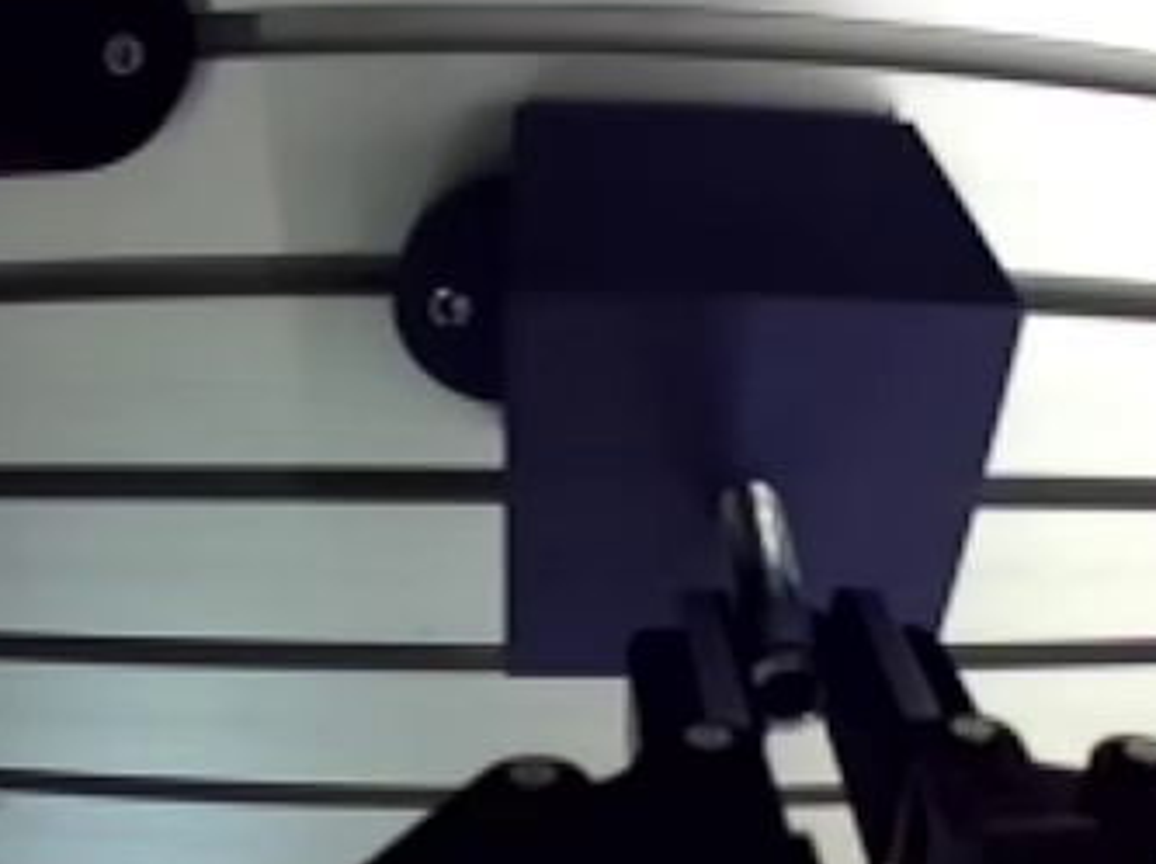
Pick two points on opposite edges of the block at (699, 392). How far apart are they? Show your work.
True size ≈ 7.4 cm
Edges: (505, 385), (1001, 405)
Size in the image = √((1001 − 505)² + (405 − 385)²) = 496 px
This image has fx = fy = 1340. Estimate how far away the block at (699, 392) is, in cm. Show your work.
Distance from the camera = focal length × true size / size in the image = 1340 × 7.4 / 496 = 20.0 cm
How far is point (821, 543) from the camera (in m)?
0.20
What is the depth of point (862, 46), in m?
0.23
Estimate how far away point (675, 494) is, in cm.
19.9
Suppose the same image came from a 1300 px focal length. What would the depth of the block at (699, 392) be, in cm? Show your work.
Distance from the camera = focal length × true size / size in the image = 1300 × 7.4 / 496 = 19.4 cm
